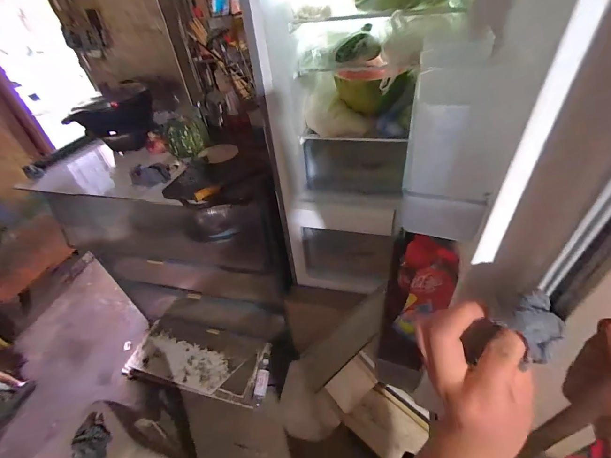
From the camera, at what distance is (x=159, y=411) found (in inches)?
60.93

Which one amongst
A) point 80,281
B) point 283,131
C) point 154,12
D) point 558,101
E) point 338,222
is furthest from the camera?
point 80,281

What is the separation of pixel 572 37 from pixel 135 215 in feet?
4.999

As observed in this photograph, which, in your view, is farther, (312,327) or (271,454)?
(271,454)

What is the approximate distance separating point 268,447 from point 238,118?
5.147ft

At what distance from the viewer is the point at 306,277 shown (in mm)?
1201

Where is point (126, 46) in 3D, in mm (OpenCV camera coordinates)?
(-792, -809, 1307)

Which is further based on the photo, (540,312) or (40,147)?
(40,147)

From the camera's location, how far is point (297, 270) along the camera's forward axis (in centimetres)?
116.4

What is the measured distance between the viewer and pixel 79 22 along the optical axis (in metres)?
1.262

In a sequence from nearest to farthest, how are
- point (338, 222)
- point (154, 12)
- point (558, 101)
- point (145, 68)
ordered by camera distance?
point (558, 101) < point (338, 222) < point (154, 12) < point (145, 68)

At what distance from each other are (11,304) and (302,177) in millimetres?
2114

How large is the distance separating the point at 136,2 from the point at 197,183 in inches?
31.81

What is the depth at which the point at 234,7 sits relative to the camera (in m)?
0.724

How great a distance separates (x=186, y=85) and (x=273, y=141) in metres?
0.851

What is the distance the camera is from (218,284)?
2049mm

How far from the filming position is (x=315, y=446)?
1.251 m

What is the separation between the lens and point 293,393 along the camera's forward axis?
1.381m

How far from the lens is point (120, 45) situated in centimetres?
129.7

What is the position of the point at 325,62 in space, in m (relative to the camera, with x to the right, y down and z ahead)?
(0.054, -0.444, 0.784)

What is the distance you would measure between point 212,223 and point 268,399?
0.994 metres

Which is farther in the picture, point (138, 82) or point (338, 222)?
point (138, 82)

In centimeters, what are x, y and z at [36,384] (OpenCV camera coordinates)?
(-157.0, 90.7, 172.2)
